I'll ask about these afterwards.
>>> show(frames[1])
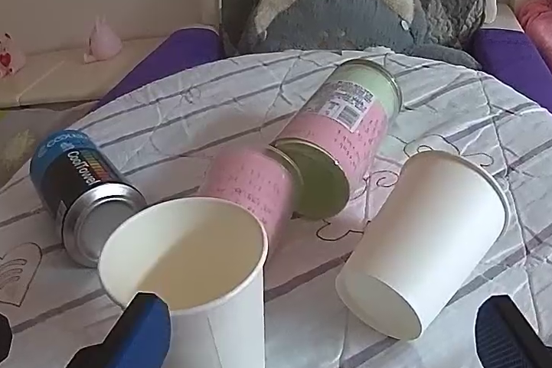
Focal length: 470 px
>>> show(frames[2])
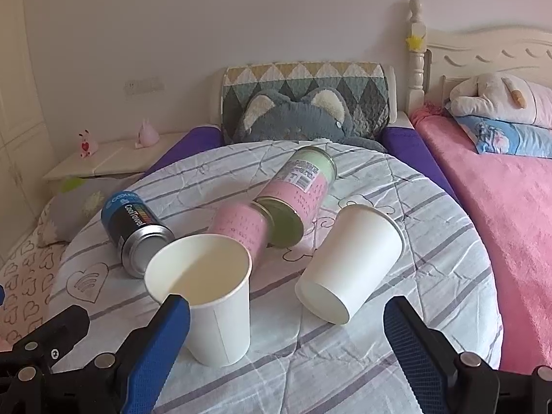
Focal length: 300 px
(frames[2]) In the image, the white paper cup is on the right.
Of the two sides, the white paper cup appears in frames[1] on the right.
